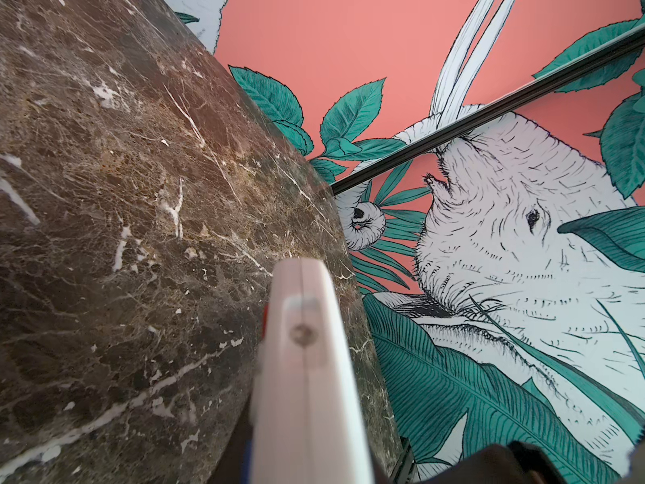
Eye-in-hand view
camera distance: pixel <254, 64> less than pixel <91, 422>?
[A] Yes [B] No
B
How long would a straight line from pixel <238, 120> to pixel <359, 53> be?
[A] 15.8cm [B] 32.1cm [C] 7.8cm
B
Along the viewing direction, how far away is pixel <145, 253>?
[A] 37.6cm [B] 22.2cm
B
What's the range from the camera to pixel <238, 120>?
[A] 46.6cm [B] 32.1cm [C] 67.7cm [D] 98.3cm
A
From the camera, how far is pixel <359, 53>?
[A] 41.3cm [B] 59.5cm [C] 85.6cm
B
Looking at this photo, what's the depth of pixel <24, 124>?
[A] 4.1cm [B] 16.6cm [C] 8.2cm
B
